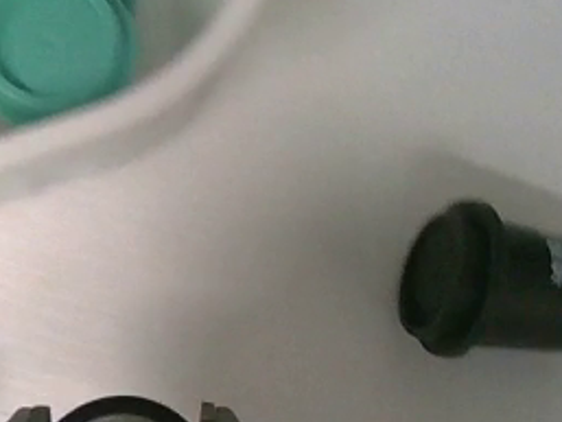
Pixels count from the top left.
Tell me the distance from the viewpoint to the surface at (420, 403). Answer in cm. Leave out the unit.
21.7
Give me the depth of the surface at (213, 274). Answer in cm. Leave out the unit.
21.8
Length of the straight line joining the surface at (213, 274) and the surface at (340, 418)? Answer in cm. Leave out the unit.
4.8
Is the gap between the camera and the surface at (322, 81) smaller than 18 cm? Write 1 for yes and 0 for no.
0
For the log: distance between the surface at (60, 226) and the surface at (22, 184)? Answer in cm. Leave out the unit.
1.4
